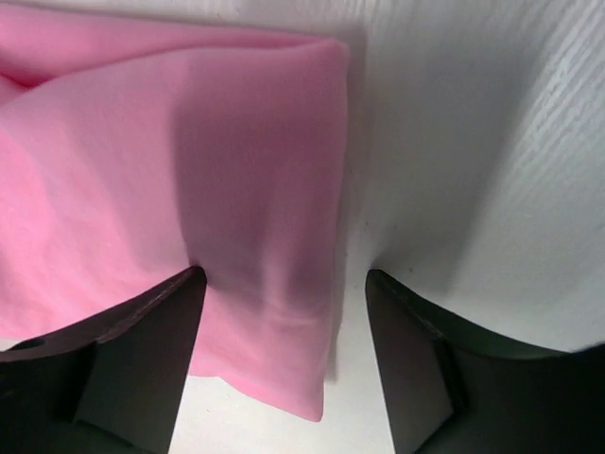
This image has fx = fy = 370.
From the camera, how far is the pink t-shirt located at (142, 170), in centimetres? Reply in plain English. From the viewpoint of this photo, the pink t-shirt located at (142, 170) is 13 cm away.
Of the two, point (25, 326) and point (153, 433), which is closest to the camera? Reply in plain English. For point (25, 326) versus point (153, 433), closer to the camera is point (153, 433).
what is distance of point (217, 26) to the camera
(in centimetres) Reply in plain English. From the viewpoint of this photo, point (217, 26) is 11 cm away.
